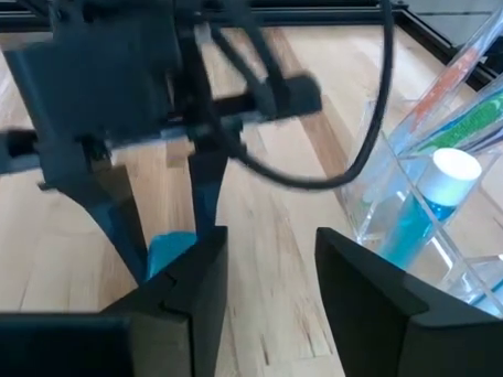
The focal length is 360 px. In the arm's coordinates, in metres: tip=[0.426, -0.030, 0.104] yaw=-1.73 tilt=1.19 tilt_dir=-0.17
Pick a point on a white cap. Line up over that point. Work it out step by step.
White cap: at (452, 172)
Spot straight below the gripper: below the image
Gap right in the image ≈ 0.092 m
Gap up in the image ≈ 0.060 m
Image right, in the arm's axes = (cos(yaw), sin(yaw)) = (cos(-1.73), sin(-1.73)) = (-0.159, -0.987)
Image up, in the arm's axes = (-sin(yaw), cos(yaw)) = (0.987, -0.159)
Move = gap right * image right + gap up * image up = 0.092 * (-0.159, -0.987) + 0.060 * (0.987, -0.159) = (0.045, -0.100) m
New position = tip + move = (0.426, -0.030) + (0.045, -0.100) = (0.471, -0.130) m
Length of the move = sqrt(0.045^2 + (-0.100)^2) = 0.110 m
Already lined up (within 0.02 m)? 0.110 >= 0.02, so no
